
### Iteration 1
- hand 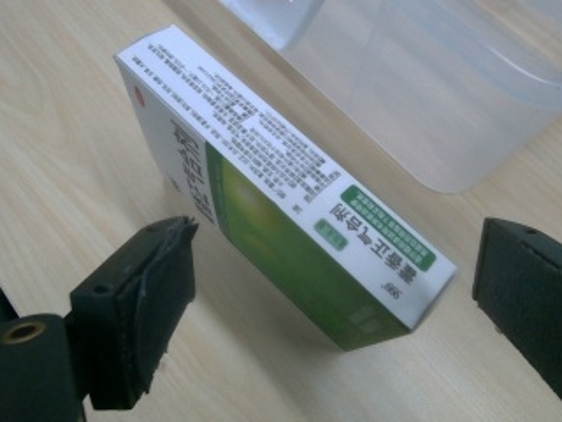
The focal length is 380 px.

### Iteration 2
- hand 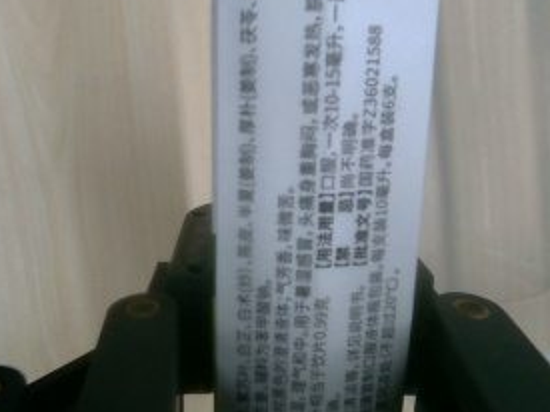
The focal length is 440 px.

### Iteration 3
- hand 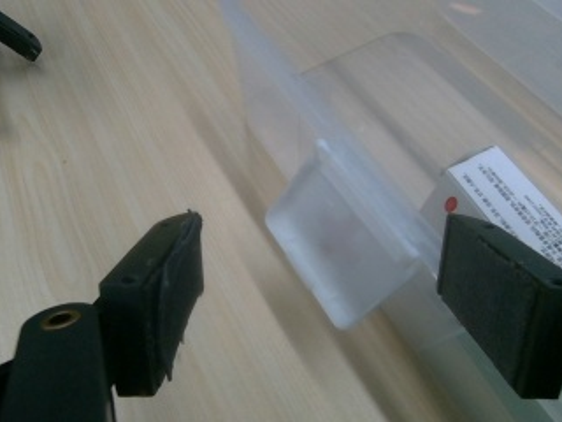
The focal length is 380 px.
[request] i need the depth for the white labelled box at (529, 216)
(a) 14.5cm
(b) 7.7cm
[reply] (a)
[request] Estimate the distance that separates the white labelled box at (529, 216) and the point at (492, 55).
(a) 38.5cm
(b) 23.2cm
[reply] (b)
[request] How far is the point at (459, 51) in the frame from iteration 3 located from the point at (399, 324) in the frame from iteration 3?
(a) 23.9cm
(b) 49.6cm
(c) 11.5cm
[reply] (a)
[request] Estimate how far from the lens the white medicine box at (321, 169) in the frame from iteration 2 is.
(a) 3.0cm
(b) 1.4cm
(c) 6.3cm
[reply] (c)
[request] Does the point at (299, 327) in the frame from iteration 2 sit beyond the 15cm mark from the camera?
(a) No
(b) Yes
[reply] (a)
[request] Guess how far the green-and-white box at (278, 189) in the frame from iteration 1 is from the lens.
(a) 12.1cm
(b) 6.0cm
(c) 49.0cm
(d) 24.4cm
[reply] (a)
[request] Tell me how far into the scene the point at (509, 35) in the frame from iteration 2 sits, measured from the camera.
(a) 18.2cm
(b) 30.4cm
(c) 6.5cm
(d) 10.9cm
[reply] (b)
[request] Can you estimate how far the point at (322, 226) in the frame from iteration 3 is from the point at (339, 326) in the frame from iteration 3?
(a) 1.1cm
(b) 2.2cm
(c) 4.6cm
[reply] (c)
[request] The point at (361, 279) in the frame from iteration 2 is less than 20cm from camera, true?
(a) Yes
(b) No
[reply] (a)
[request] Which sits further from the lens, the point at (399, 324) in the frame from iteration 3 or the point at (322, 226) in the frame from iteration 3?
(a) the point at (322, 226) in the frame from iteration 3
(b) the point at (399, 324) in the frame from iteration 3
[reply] (b)
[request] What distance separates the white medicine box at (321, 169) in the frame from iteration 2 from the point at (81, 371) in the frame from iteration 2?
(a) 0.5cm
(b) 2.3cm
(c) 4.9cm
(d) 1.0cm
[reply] (c)
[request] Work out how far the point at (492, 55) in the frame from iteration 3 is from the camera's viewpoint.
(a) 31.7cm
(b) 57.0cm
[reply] (a)
